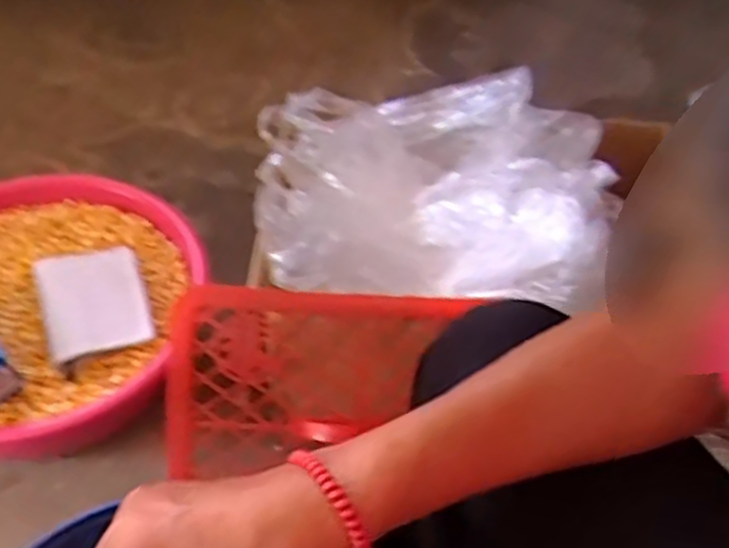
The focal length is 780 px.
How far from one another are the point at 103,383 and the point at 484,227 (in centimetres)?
40.7

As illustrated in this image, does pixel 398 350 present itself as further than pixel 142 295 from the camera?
No

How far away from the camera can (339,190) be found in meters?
0.80

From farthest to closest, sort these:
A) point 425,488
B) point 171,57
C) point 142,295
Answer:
point 171,57 > point 142,295 > point 425,488

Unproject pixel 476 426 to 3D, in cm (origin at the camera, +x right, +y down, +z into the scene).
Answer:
(4.8, 6.5, 33.0)

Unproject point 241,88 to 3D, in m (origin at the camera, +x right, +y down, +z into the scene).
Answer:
(-0.210, -0.317, 1.325)

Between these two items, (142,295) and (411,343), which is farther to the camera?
(142,295)

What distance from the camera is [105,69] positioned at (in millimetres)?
1351

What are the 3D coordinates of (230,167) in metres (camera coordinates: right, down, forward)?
(-0.203, -0.161, 1.177)

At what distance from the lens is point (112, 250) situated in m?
0.86

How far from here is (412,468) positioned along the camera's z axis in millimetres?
318

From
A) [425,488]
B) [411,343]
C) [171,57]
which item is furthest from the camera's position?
[171,57]

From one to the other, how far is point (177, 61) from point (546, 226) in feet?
2.68

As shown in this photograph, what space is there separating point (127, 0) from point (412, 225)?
79.0 centimetres

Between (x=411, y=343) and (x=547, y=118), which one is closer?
(x=411, y=343)

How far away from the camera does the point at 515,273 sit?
0.73m

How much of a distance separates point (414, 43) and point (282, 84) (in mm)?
339

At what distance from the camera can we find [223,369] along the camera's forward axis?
0.75 meters

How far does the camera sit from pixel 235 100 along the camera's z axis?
4.313 ft

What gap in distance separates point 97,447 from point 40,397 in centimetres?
9.2

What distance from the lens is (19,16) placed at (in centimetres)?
139.5

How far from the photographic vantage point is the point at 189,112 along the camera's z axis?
1260 millimetres

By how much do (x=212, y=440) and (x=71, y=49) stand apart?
0.91 metres
